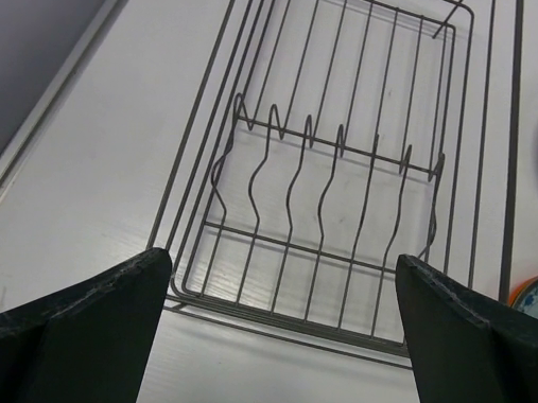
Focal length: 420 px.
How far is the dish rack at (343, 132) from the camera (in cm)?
45.3
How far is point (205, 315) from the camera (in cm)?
36.2
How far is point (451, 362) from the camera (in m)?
0.095
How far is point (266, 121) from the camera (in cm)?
42.5
